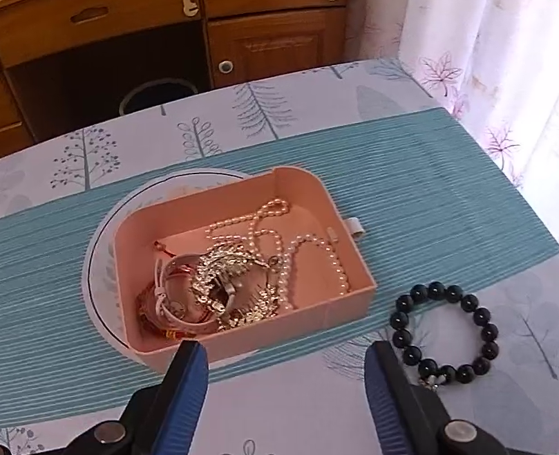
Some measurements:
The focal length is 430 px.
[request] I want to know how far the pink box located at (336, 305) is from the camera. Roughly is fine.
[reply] 29 cm, roughly.
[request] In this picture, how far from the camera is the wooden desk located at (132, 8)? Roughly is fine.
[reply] Approximately 79 cm.
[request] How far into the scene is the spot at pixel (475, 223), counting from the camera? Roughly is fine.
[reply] It's about 38 cm away.
